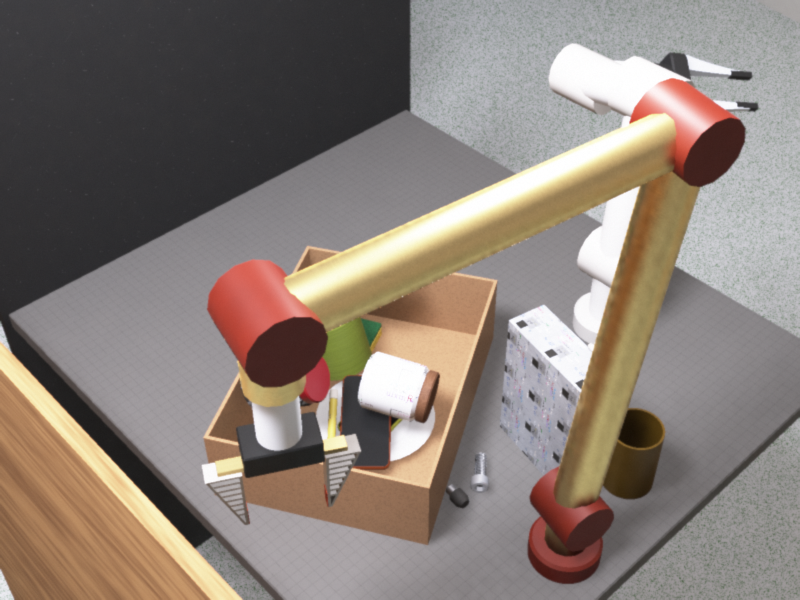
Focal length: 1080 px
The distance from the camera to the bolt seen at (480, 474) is 4.8 feet.
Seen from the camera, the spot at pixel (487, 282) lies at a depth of 5.3 feet.
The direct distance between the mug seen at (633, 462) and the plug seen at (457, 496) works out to 0.8 feet.
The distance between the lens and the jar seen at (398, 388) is 4.8 feet.
